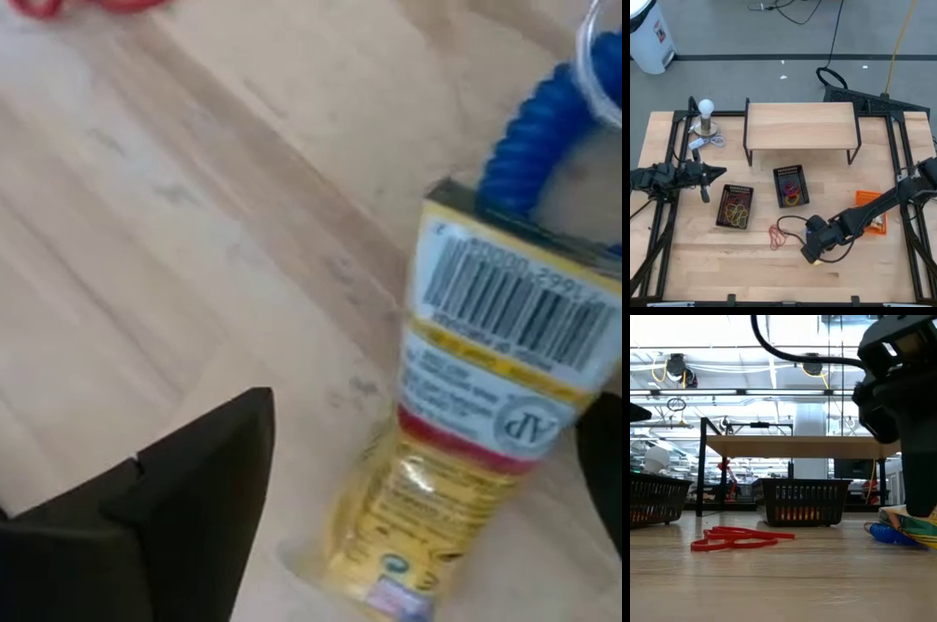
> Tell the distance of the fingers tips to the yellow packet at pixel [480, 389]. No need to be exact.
29 mm
